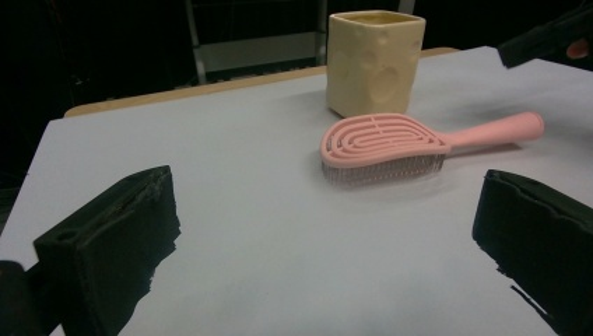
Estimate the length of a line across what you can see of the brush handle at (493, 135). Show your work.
Real span ≈ 2.2 cm
Edge pixels: (491, 122), (495, 144)
Span in pixels = √((495 - 491)² + (144 - 122)²) = 22 px
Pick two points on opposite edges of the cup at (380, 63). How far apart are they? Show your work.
Real span ≈ 9.7 cm
Edge pixels: (327, 62), (415, 65)
Span in pixels = √((415 - 327)² + (65 - 62)²) = 88 px
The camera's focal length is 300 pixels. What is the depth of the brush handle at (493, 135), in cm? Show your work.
Depth = focal length × real span / span in pixels = 300 × 2.2 / 22 = 30.0 cm
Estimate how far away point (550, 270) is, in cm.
6.7
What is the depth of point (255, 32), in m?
1.721
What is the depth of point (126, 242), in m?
0.067
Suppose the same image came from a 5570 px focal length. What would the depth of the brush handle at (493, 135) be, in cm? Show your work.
Depth = focal length × real span / span in pixels = 5570 × 2.2 / 22 = 557.0 cm
